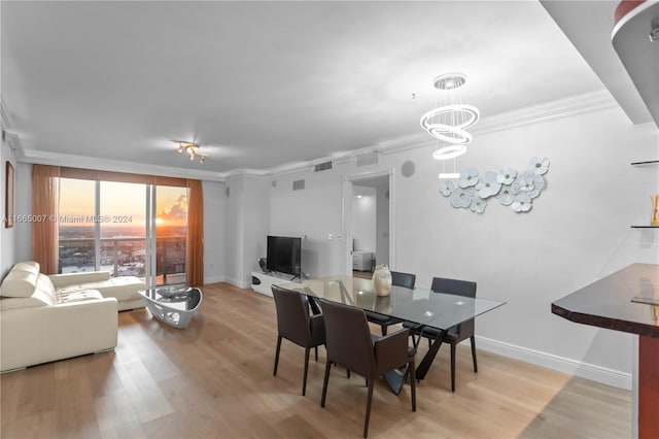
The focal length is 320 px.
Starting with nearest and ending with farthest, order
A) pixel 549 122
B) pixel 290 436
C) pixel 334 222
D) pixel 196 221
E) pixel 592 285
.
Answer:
pixel 592 285
pixel 290 436
pixel 549 122
pixel 334 222
pixel 196 221

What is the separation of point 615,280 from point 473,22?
162 centimetres

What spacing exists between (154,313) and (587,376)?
5104mm

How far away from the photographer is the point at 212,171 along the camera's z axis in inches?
275

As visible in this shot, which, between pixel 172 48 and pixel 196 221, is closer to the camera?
pixel 172 48

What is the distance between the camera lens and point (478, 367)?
10.1 ft

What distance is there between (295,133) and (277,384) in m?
2.85

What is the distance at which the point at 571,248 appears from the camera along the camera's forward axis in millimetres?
2934

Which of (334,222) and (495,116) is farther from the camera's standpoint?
(334,222)

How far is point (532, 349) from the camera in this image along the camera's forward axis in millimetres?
3154

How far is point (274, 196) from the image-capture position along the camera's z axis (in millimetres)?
6895

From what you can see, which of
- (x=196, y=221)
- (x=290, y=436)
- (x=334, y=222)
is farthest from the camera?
(x=196, y=221)

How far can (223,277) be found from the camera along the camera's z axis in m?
7.45

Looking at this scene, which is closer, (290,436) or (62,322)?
(290,436)

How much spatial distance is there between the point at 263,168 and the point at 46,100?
3.82 m

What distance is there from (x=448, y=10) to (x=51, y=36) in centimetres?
239

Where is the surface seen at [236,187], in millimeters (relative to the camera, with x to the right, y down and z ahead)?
(-2062, -718, 6973)

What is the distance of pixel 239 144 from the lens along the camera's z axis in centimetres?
462

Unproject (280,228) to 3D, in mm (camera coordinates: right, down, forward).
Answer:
(-1043, 187, 6719)

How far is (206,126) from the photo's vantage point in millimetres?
3736

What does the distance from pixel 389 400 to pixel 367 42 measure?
2620mm

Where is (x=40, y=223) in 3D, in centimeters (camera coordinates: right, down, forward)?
(-477, 6, 520)

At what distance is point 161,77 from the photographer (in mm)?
2518
